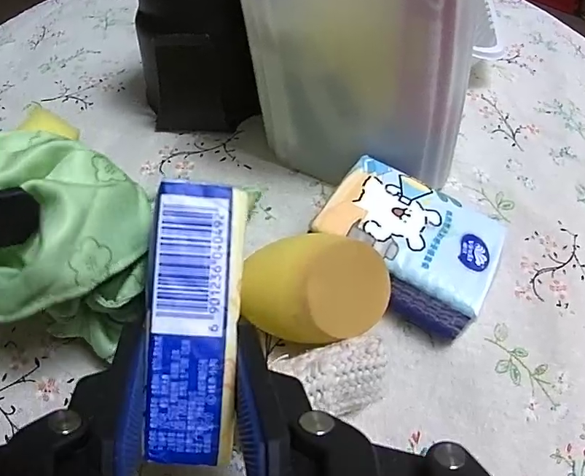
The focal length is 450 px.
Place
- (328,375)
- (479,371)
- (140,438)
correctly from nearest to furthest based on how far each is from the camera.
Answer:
(140,438) < (328,375) < (479,371)

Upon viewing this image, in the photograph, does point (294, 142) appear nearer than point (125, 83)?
Yes

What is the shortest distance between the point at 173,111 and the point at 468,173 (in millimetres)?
168

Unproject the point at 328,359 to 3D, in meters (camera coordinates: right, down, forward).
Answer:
(0.012, 0.039, 0.140)

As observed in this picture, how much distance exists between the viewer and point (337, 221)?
0.17 meters

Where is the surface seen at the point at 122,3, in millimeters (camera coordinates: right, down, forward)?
(-158, -235, 375)

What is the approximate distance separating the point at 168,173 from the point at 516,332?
0.19 metres

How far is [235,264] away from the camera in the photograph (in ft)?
0.36

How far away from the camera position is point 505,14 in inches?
15.09

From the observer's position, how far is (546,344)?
17.0cm

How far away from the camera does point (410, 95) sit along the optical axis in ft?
0.58

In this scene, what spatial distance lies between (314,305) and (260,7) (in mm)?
120

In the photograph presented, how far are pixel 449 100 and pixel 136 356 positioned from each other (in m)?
0.16

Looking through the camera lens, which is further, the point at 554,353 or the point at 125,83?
the point at 125,83

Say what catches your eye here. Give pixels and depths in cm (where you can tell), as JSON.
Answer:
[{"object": "cartoon bear", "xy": [419, 231], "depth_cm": 17.2}, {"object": "translucent lidded bin", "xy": [360, 27], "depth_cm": 16.0}, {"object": "black round container", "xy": [186, 12], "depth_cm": 20.0}, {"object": "yellow foam cylinder", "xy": [317, 289], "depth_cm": 14.4}, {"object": "yellow sponge", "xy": [47, 123]}, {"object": "crumpled green cloth", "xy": [55, 231], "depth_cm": 11.5}]

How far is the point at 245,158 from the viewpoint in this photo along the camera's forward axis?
23.4 cm

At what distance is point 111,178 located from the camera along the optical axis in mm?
137

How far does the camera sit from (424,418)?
0.15 m
